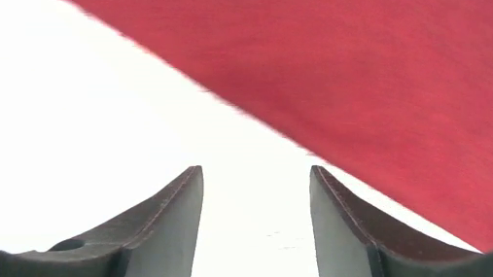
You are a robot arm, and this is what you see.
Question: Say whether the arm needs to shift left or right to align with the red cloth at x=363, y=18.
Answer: Right.

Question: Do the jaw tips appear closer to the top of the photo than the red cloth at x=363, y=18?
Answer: No.

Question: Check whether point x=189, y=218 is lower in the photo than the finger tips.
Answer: Yes.

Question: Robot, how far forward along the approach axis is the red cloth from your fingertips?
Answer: Around 127 mm.

